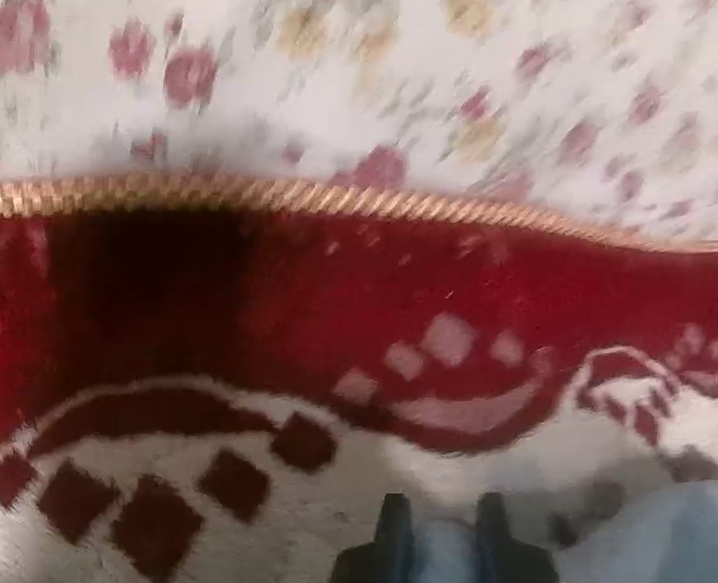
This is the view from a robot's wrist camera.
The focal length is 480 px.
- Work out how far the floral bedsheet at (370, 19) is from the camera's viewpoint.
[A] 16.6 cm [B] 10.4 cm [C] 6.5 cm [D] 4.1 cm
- A
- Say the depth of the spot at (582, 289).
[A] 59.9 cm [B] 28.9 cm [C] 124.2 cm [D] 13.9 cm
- B
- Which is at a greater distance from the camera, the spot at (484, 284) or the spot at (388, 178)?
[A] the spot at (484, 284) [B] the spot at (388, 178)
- A
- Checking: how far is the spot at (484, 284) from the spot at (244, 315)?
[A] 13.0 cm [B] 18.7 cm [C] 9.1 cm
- A
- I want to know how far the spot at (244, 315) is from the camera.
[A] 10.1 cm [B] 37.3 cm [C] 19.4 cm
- C
